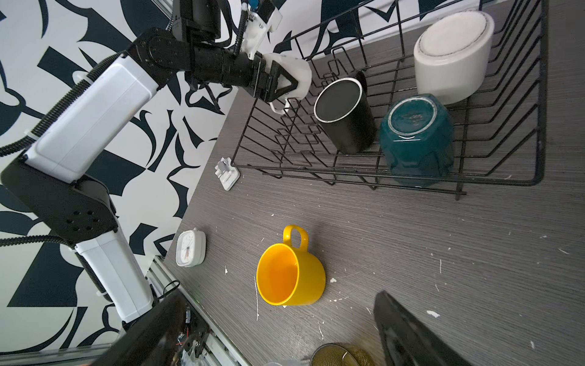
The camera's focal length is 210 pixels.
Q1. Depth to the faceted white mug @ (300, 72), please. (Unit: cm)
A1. Around 44 centimeters.

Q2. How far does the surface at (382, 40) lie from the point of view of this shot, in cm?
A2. Around 48 centimeters.

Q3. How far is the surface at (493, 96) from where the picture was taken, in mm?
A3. Around 308 millimeters.

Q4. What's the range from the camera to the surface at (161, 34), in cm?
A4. Around 30 centimeters.

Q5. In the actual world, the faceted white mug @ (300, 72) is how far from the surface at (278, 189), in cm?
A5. Around 25 centimeters.

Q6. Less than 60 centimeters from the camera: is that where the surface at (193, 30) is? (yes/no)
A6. Yes.

